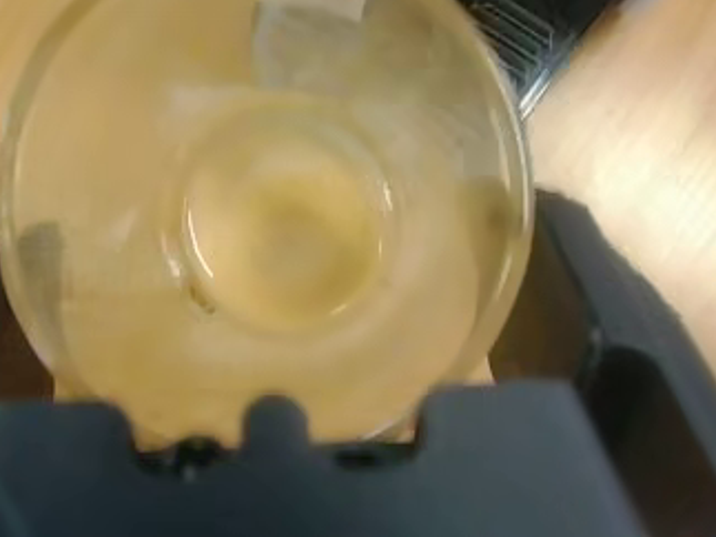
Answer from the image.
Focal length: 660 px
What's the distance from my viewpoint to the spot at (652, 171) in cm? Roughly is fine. 23 centimetres
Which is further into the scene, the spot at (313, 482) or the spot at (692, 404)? the spot at (692, 404)
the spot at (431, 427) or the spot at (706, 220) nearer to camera the spot at (431, 427)
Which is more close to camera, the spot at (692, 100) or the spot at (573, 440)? the spot at (573, 440)
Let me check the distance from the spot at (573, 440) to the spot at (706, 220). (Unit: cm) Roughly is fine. 20 centimetres
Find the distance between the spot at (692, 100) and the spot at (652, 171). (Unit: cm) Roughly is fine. 3 centimetres
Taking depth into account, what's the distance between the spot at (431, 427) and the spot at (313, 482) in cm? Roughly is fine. 1 centimetre
